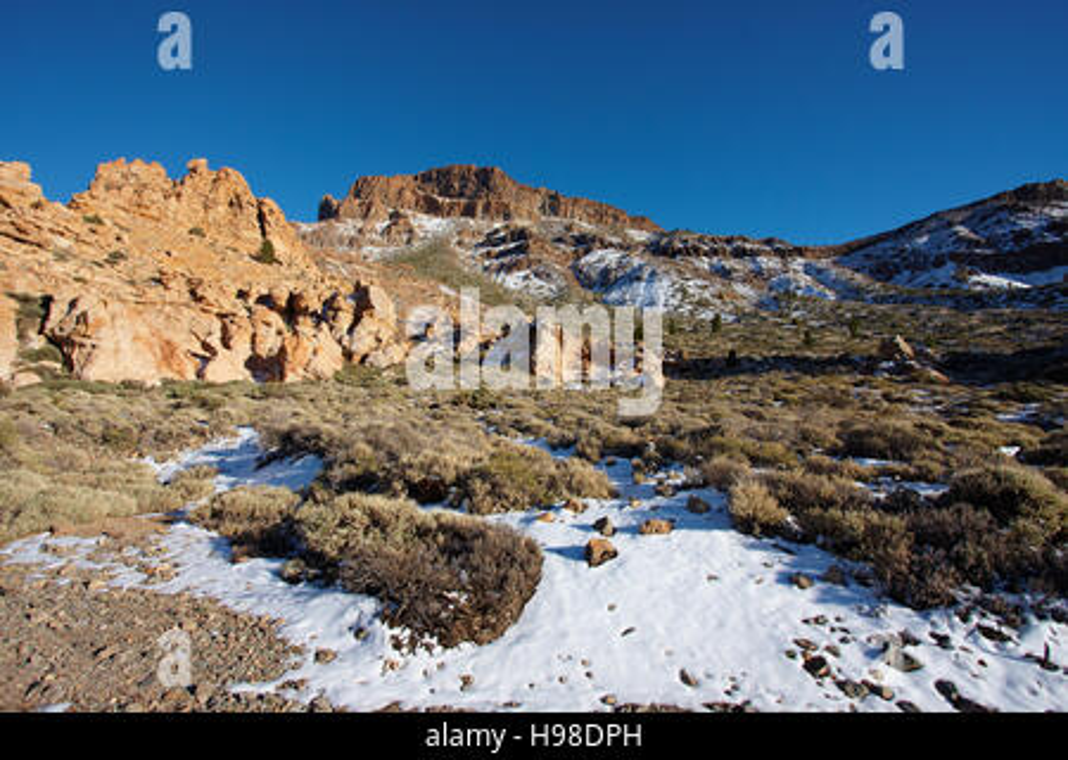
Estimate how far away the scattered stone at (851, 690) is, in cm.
269.1
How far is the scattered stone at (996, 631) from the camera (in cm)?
298.4
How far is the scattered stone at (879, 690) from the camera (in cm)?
266.2
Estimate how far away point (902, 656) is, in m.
2.865
